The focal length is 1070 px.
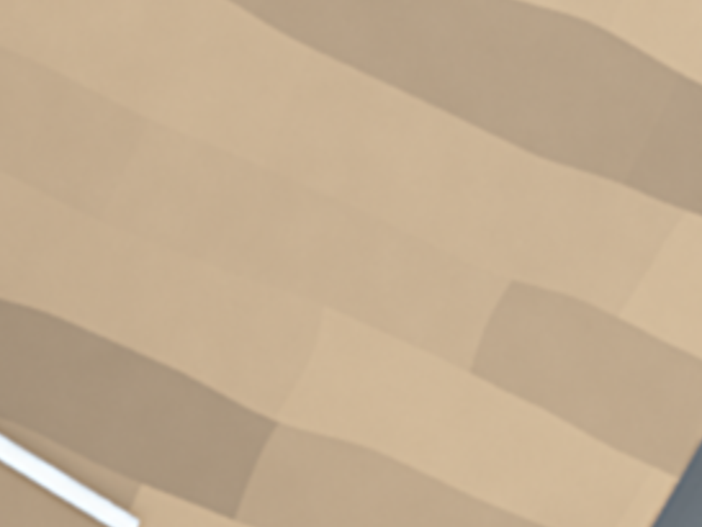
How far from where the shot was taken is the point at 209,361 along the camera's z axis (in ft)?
0.708

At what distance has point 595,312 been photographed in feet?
0.721

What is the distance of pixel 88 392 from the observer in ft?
0.706

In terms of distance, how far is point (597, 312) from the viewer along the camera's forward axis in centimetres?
22.0

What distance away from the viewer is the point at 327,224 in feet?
0.700

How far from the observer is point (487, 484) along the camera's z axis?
0.224 metres

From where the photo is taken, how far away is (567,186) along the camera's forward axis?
216 mm
